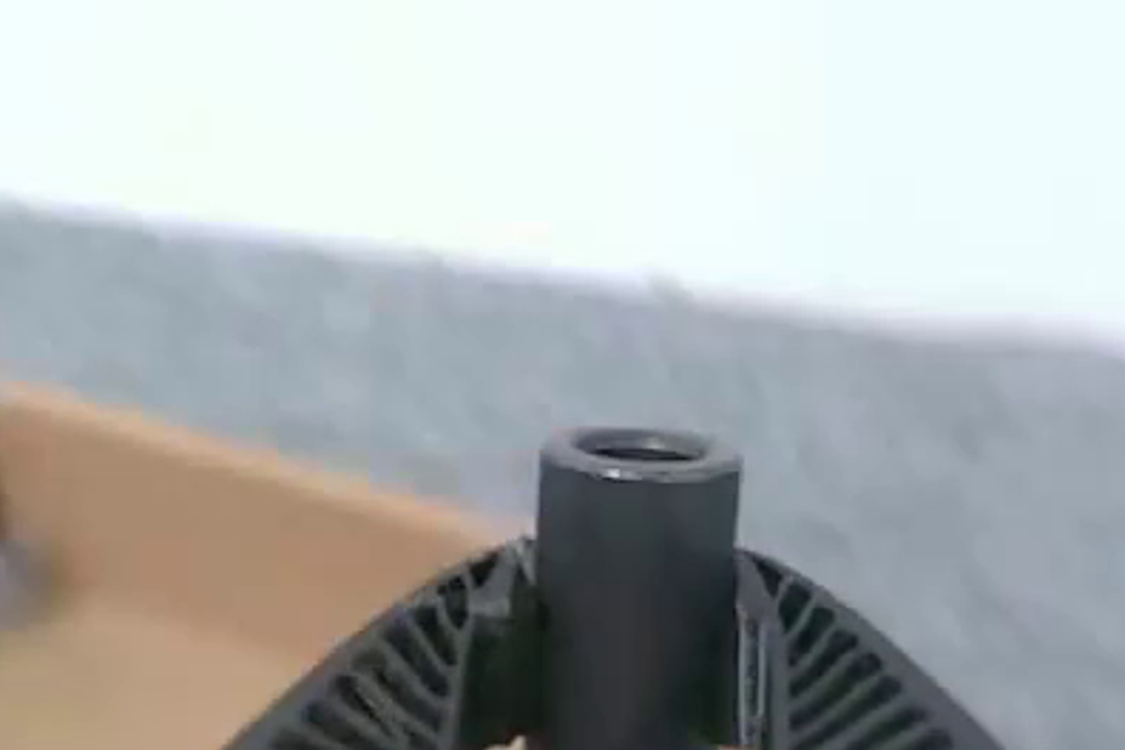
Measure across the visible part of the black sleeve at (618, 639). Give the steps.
Real size ≈ 1.8 cm
Edges: (541, 637), (736, 643)
Size in the image = √((736 - 541)² + (643 - 637)²) = 195 px
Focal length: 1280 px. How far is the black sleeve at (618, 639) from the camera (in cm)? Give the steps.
Distance = focal length × real size / size in the image = 1280 × 1.8 / 195 = 11.8 cm
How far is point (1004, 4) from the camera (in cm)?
35.0
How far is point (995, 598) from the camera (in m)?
0.320
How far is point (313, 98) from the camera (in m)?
0.383
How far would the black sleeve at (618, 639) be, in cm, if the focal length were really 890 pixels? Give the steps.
Distance = focal length × real size / size in the image = 890 × 1.8 / 195 = 8.2 cm
